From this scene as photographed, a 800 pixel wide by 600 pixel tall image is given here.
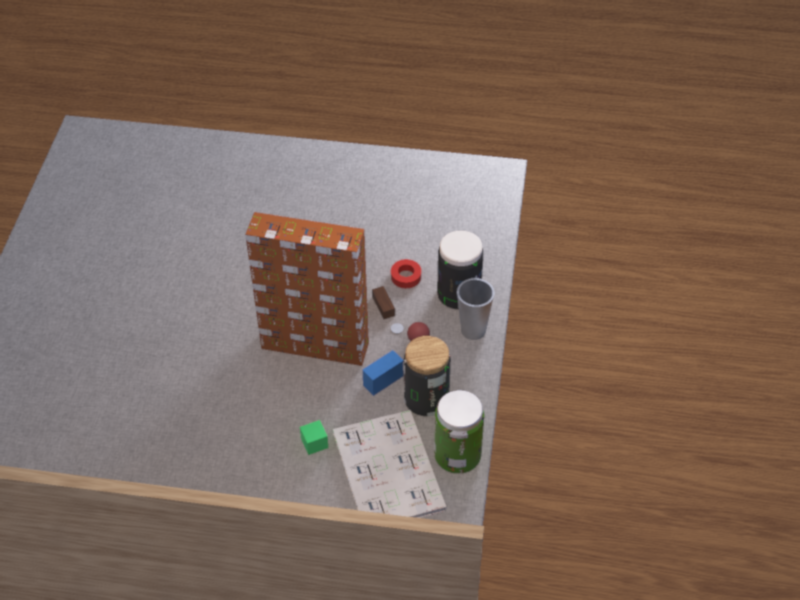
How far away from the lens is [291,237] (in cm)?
217.9

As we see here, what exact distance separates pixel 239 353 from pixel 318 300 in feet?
0.757

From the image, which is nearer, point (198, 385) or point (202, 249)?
point (198, 385)

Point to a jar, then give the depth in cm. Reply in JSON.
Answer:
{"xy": [458, 432], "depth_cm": 215.0}

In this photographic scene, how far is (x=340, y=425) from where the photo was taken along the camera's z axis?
2.312m

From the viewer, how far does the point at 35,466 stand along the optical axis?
226.0cm

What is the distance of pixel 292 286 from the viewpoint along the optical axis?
7.425 ft

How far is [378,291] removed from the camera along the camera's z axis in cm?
248.3

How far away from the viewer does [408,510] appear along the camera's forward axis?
2182mm

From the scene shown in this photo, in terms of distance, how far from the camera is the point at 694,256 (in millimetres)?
3752

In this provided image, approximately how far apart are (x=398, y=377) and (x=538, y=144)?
1.851 m

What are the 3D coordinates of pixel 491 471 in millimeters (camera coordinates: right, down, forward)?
(230, 431, 3287)

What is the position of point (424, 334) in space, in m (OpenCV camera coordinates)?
(0.045, 0.063, 2.400)

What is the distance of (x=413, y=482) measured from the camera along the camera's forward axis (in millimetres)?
2218

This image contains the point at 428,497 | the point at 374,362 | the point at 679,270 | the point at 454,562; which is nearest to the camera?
the point at 454,562

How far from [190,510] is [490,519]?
1.499 meters

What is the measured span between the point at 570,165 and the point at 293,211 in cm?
155.1

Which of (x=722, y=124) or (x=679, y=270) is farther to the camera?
(x=722, y=124)
